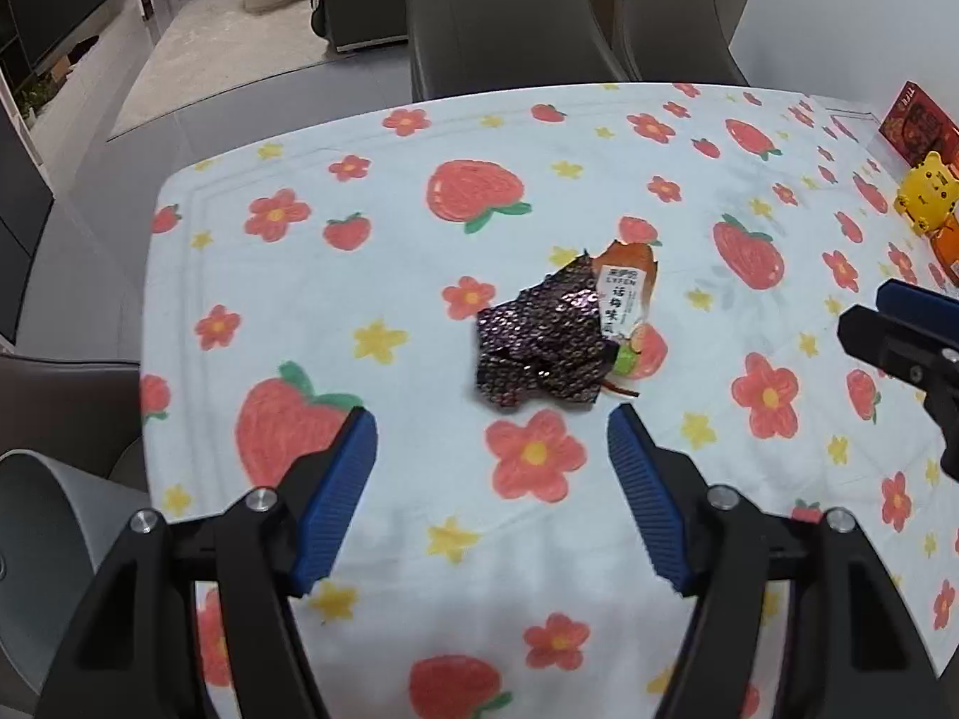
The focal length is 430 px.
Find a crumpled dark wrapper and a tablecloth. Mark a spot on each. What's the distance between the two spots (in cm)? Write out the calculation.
Crumpled dark wrapper: at (542, 341), depth: about 21.3 cm
Tablecloth: at (630, 588), depth: about 18.9 cm
Offset in the image plane: about 14.3 cm
Depth offset = 21.3 - 18.9 = 2.4 cm
Straight-line distance = sqrt(offset in the image plane^2 + depth offset^2) = sqrt(14.3^2 + 2.4^2) = 14.5 cm
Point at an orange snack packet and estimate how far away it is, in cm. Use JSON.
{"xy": [623, 288], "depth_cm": 25.9}
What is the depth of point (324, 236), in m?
0.294
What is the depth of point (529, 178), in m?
0.345
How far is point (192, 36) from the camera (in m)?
2.111
